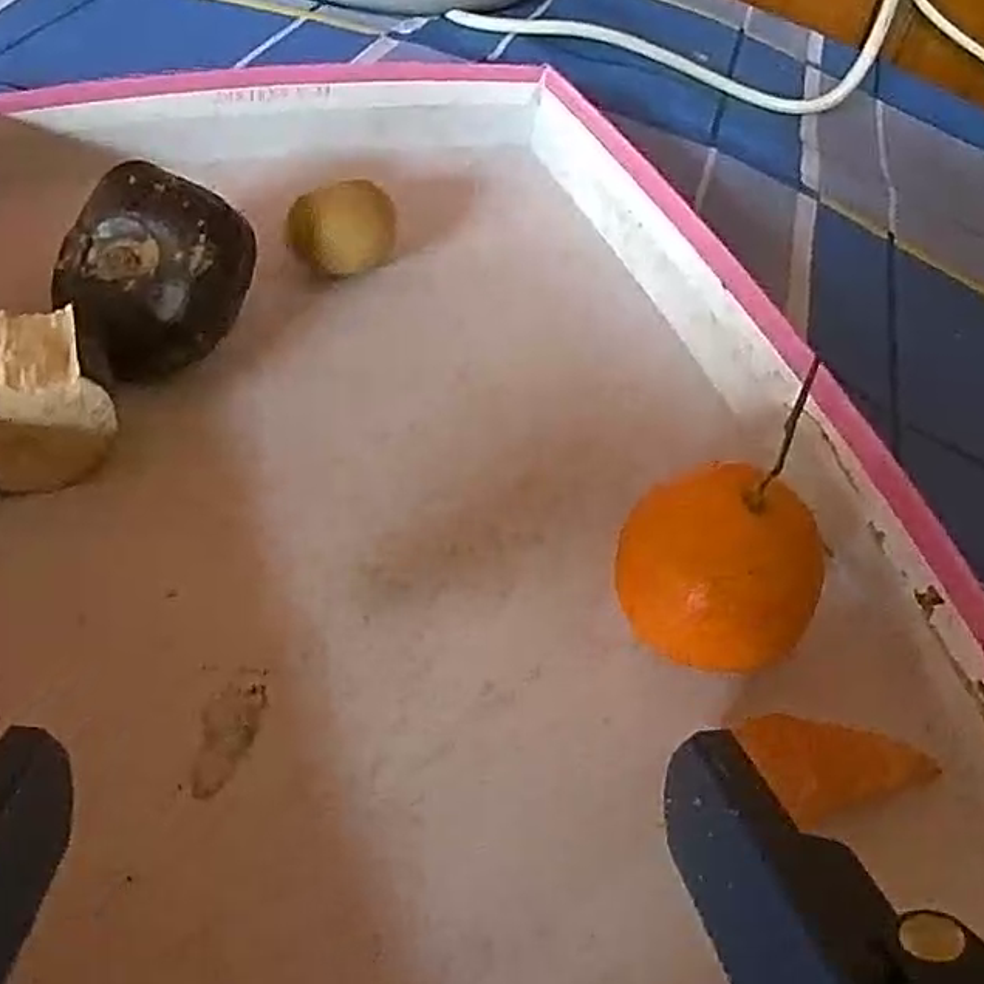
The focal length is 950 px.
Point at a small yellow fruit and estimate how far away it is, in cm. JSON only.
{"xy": [341, 226], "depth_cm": 23.0}
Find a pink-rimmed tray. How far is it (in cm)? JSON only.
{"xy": [698, 268], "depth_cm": 23.3}
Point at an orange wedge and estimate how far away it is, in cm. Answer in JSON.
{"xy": [837, 765], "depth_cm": 15.0}
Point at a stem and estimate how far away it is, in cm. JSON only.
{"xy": [760, 491], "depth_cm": 16.3}
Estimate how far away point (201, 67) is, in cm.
32.7
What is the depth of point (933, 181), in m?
0.360
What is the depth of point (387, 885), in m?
0.145
